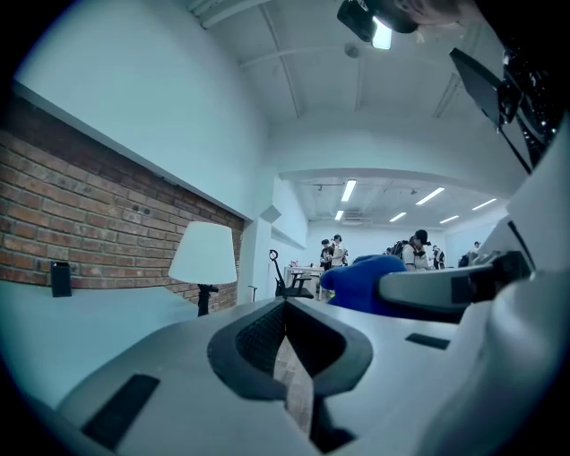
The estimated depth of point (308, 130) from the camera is 6.0 feet.
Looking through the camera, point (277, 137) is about 6.3 feet away.
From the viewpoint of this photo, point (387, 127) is 4.9 feet away.
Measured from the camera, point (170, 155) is 2.0 feet away.
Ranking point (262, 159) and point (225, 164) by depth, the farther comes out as point (262, 159).
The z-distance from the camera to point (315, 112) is 6.2 feet.
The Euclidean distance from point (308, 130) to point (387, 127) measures 4.1 feet.
